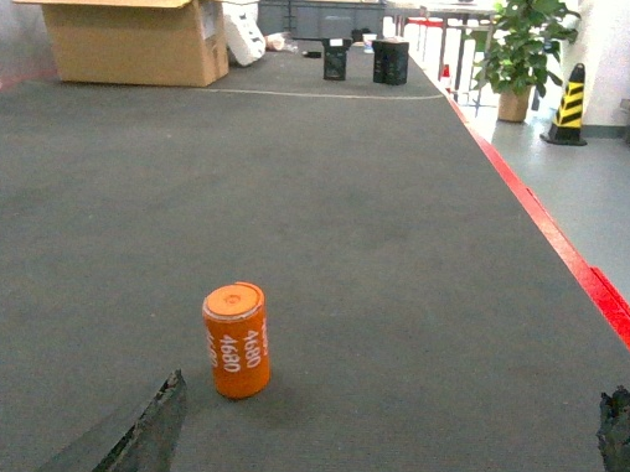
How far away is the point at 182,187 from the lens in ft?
2.426

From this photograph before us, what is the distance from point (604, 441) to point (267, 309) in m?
0.401

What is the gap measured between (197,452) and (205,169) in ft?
1.743

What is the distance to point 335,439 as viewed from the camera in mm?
340

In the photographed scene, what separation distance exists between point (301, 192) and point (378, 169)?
0.155 metres

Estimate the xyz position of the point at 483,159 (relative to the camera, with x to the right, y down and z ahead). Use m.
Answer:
(0.291, -0.134, 0.851)

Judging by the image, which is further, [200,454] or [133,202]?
[133,202]

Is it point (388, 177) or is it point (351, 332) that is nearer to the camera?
point (351, 332)

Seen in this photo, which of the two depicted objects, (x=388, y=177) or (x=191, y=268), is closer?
(x=191, y=268)

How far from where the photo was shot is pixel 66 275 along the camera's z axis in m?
0.541

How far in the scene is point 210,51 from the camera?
4.347ft

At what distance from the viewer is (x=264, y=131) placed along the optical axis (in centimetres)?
94.3

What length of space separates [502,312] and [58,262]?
47.5 cm

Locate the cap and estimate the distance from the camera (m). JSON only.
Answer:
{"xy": [235, 300], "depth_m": 0.355}

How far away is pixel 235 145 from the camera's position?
891 mm

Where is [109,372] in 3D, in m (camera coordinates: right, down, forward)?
(-0.165, 0.110, 0.406)

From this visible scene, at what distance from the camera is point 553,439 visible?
33.0cm

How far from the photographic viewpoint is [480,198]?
71.4 centimetres
